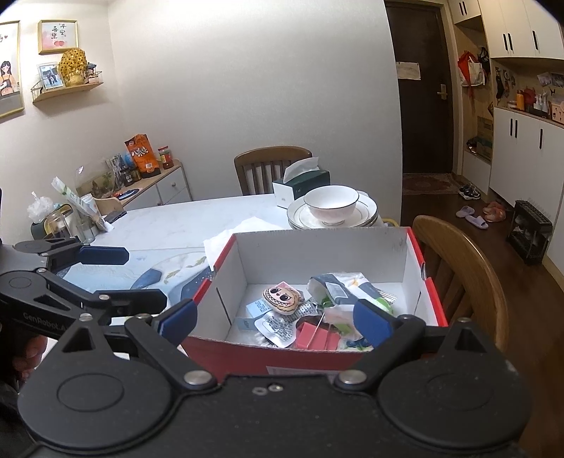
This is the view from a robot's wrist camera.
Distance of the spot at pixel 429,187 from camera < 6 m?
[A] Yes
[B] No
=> A
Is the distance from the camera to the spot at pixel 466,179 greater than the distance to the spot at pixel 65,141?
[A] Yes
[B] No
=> A
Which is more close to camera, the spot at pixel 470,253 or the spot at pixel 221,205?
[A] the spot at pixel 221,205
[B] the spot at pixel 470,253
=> B
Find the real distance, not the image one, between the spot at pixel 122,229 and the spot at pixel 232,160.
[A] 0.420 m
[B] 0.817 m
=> B
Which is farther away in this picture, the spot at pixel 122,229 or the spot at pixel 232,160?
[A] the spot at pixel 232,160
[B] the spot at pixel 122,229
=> A
